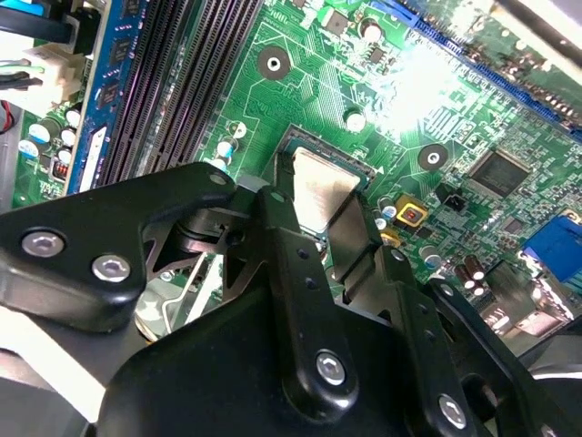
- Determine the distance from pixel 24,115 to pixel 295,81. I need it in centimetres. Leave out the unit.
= 11.2
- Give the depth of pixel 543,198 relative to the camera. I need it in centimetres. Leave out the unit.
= 16.0
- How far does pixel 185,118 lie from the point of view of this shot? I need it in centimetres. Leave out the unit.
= 14.2
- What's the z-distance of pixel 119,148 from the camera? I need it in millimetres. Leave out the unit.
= 146
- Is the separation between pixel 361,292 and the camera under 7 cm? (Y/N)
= N
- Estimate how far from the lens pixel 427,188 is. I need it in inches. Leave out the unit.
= 6.3
